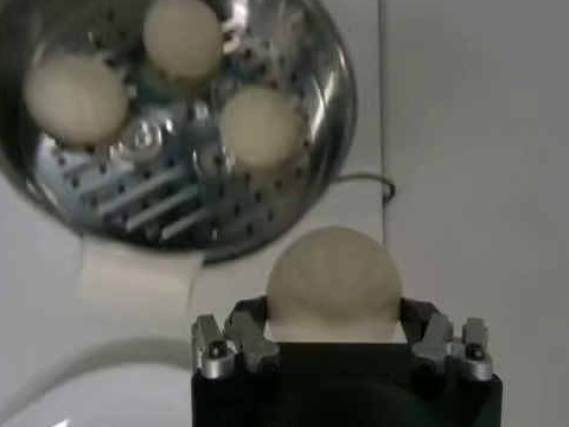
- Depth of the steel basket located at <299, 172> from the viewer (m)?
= 0.402
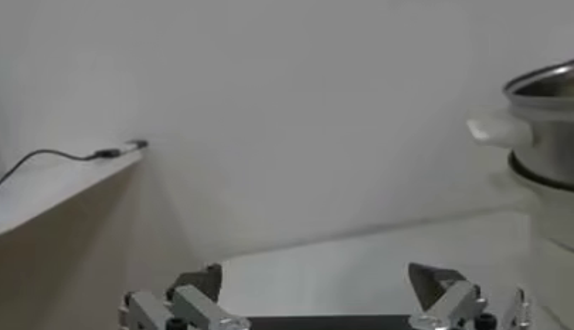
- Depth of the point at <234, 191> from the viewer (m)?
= 0.764
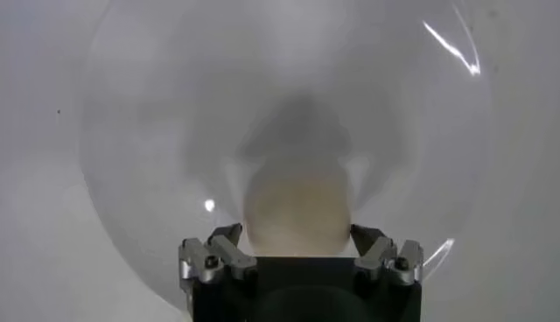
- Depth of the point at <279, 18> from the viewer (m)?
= 0.227
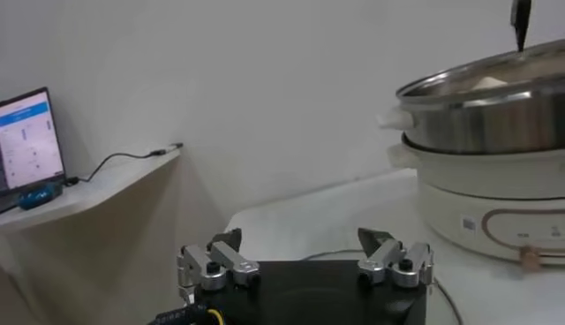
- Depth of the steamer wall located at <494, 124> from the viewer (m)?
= 0.299
